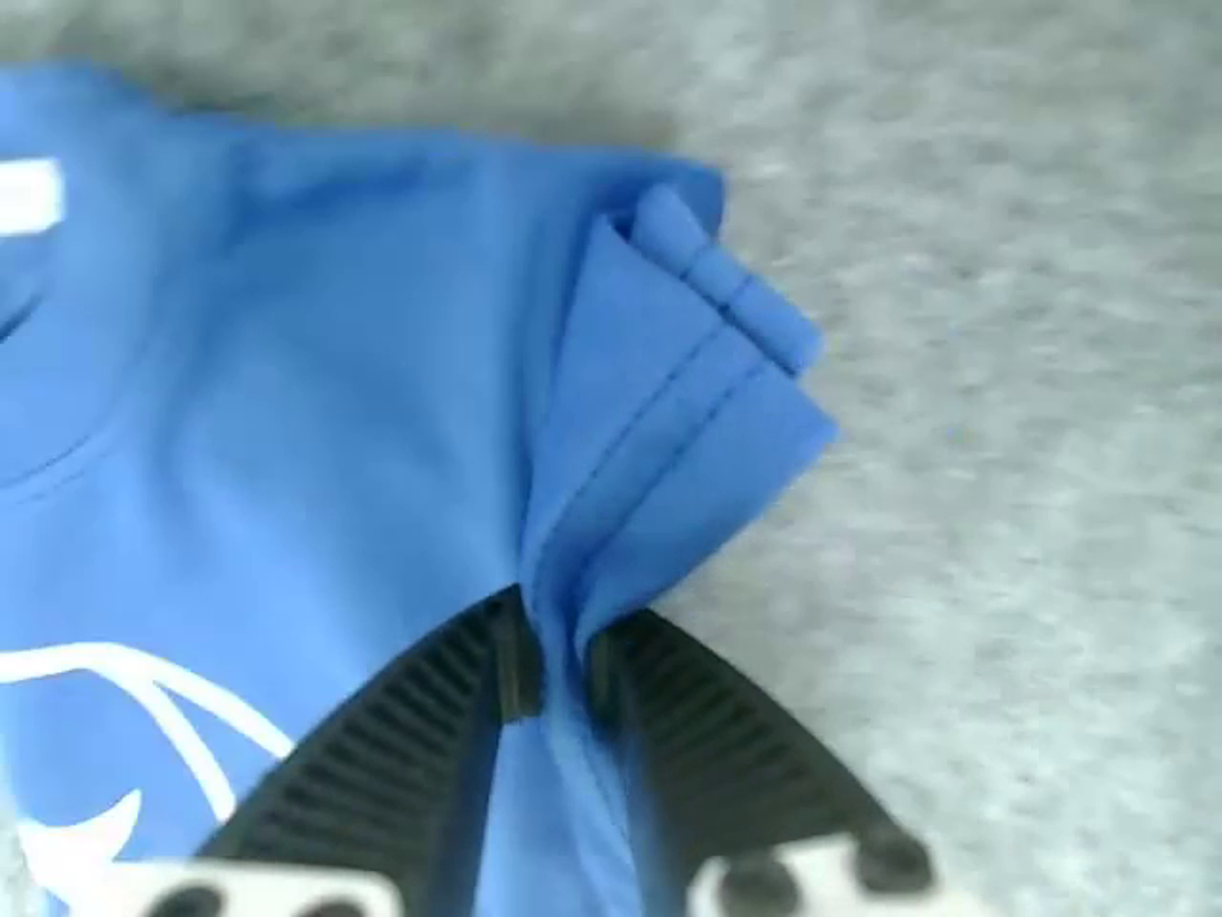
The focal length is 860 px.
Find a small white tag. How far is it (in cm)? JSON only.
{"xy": [31, 182], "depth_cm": 13.9}
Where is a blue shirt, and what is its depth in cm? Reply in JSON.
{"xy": [340, 383], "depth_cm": 14.5}
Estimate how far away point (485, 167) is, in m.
0.136
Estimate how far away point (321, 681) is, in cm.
15.3
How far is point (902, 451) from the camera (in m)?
0.156
